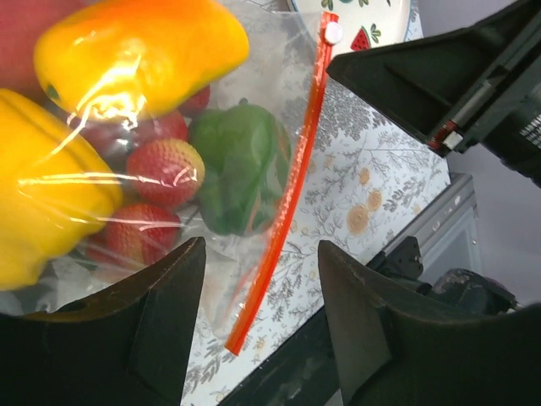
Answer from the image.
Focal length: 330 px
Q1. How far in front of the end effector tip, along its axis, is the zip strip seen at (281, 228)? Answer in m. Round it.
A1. Roughly 0.07 m.

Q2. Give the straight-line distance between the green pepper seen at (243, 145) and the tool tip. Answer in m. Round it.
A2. roughly 0.08 m

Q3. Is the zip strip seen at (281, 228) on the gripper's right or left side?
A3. For the zip strip seen at (281, 228), it's right.

